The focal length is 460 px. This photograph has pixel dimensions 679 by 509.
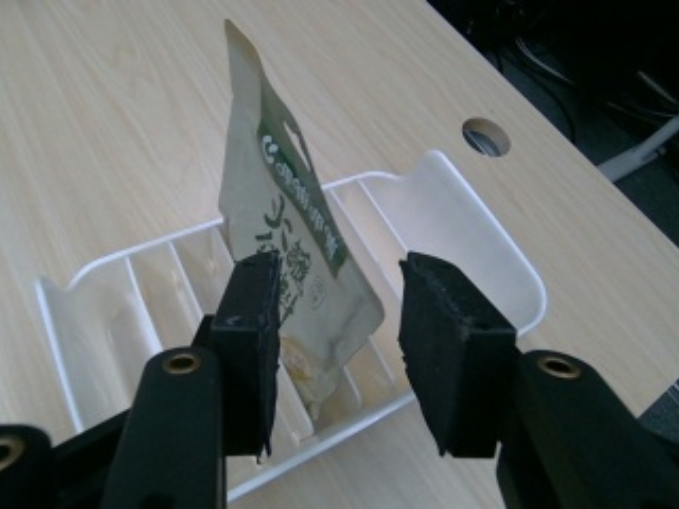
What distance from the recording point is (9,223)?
294 mm

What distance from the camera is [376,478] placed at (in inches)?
10.99

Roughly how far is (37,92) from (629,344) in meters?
0.511

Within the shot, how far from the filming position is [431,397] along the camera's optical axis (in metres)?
0.084

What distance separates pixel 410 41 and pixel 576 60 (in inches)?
54.50

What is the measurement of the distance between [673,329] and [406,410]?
24.7 centimetres

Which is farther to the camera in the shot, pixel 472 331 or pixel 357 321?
pixel 357 321

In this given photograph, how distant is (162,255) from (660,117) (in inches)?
72.01

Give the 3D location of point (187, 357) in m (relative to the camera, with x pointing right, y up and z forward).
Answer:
(-0.023, -0.016, 0.069)

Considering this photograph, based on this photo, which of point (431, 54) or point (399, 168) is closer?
point (399, 168)

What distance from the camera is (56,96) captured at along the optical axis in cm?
35.4

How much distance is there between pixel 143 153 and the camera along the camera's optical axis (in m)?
0.349

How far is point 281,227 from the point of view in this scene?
201 mm

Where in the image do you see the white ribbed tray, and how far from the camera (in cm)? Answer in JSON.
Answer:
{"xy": [495, 244], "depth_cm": 28.1}

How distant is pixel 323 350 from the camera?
0.197 m

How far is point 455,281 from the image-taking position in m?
0.091

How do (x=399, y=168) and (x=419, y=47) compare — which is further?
(x=419, y=47)

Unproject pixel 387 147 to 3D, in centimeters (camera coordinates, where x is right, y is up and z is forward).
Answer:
(4.2, 9.5, 41.7)
